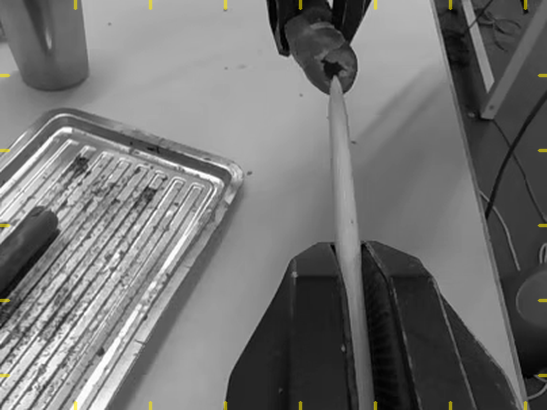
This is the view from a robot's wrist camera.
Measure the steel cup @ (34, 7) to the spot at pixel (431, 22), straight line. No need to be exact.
33 cm.
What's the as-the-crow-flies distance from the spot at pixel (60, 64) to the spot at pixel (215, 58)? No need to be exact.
12 cm.
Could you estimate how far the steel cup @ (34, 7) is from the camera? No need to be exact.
34 cm.
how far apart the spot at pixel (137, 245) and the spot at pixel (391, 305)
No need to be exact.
25 cm.
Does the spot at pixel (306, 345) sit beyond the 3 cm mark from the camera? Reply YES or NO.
YES.
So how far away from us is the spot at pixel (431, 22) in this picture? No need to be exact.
49 cm.
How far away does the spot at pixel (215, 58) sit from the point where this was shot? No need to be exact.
44 cm.
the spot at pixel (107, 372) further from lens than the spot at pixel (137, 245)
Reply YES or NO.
NO.
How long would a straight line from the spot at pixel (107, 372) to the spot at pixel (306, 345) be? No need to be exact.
21 cm.
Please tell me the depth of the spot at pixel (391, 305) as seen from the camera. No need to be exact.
7 cm.
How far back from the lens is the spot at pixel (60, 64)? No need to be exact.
38 cm.
